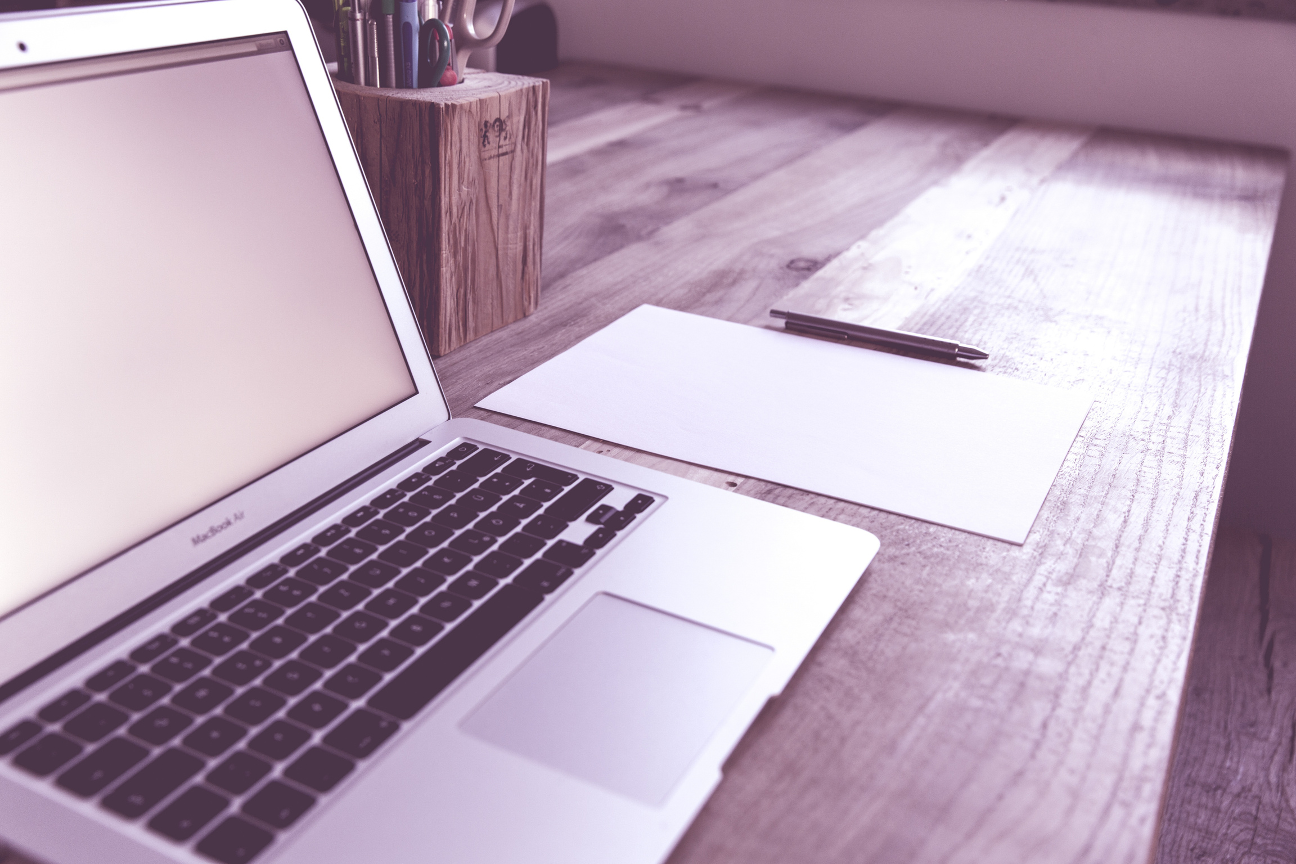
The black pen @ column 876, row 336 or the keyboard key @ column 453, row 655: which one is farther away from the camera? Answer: The black pen
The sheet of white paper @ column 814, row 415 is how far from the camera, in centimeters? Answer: Approx. 72.6 centimeters
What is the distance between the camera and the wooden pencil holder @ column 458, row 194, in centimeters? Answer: Approx. 74.2 centimeters
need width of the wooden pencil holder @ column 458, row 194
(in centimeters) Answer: Approx. 8.3 centimeters
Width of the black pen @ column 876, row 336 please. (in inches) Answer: Approx. 0.3 inches
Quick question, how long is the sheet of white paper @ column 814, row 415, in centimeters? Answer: Approx. 27.5 centimeters
